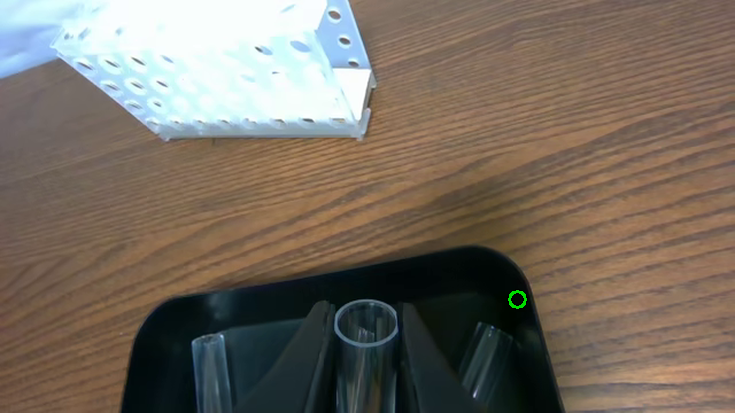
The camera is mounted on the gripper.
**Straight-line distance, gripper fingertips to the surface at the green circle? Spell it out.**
Ninety-two millimetres

